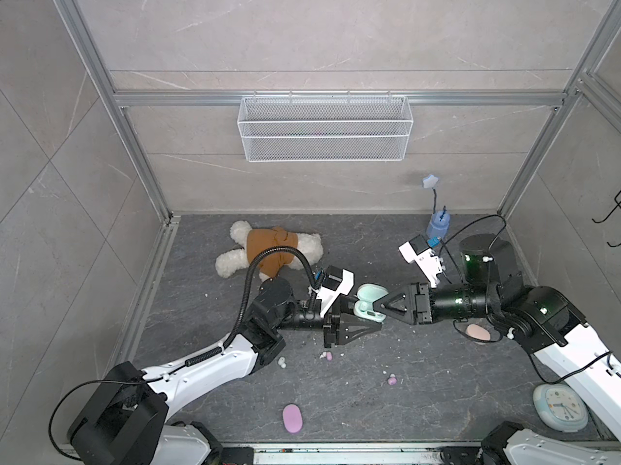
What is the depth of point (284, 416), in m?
0.79
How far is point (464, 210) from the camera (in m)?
1.27
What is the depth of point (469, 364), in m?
0.90
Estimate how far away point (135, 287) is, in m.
1.10
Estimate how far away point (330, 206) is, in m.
1.26
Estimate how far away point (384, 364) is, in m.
0.90
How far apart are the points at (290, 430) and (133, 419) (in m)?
0.44
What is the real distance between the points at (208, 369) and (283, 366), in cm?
39.6
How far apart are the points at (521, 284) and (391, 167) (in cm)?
68.7
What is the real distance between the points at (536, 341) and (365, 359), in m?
0.50
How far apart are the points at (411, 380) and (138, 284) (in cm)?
85.0
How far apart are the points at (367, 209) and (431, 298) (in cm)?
73.3
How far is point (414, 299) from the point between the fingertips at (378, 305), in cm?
8.9
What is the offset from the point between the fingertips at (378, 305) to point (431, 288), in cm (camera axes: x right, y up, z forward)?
7.6, 3.8, -5.7
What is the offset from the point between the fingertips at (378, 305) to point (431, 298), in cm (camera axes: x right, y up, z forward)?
7.2, 2.4, -7.0
